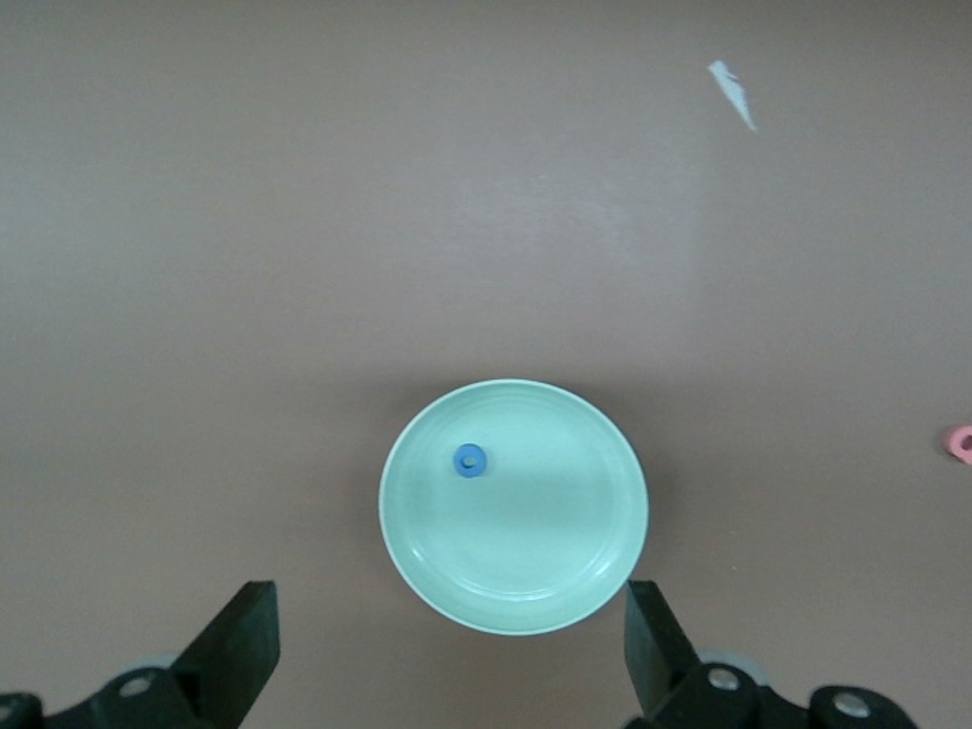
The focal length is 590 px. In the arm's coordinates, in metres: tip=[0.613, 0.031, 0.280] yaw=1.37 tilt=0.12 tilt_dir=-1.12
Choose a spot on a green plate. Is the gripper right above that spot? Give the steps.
Green plate: at (518, 547)
Spot straight below the gripper: (511, 395)
Offset right in the image: about 0.003 m
Offset up in the image: about -0.121 m
Image right, in the arm's axes = (cos(yaw), sin(yaw)) = (cos(1.37), sin(1.37)) = (0.199, 0.980)
Image up, in the arm's axes = (-sin(yaw), cos(yaw)) = (-0.980, 0.199)
Move = offset right * image right + offset up * image up = 0.003 * (0.199, 0.980) + (-0.121) * (-0.980, 0.199) = (0.119, -0.021) m
Target = tip + move = (0.613, 0.031) + (0.119, -0.021) = (0.732, 0.010) m
Distance to move = sqrt(0.119^2 + (-0.021)^2) = 0.121 m
Lined up (within 0.02 m)? 0.121 >= 0.02, so no
